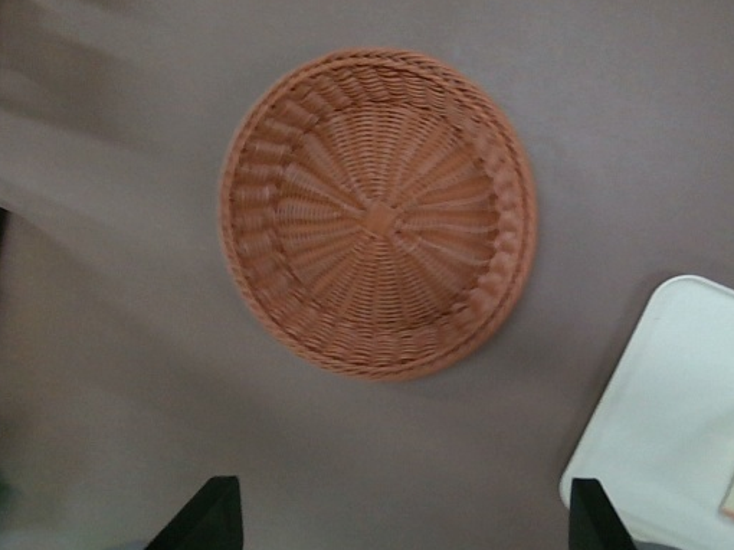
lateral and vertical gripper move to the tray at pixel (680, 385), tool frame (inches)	right: 9 / down: 3
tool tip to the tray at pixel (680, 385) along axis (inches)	14
